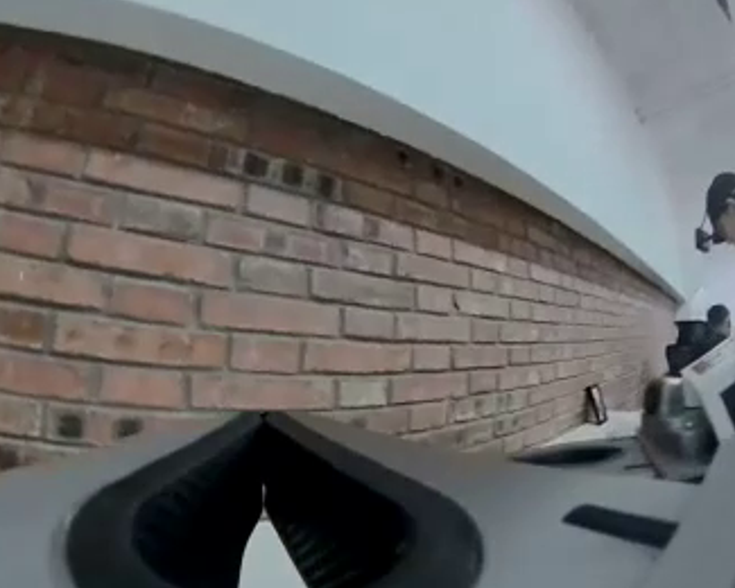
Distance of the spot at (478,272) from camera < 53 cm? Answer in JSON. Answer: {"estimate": false}
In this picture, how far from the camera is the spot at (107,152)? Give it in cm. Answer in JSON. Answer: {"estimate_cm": 34.7}
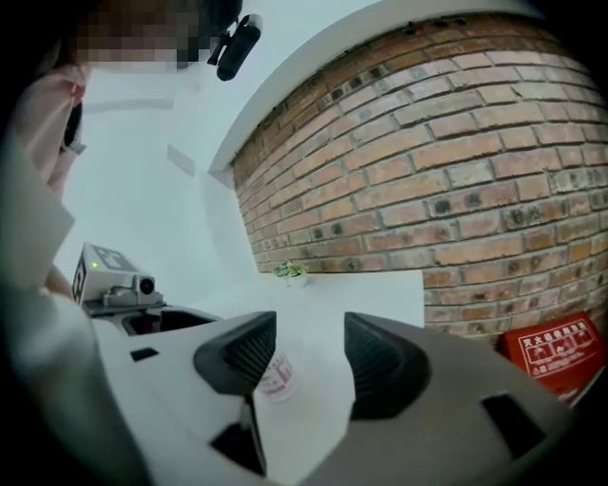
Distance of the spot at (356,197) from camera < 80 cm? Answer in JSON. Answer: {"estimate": true}
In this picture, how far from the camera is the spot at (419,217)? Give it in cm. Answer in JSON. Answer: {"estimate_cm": 29.1}
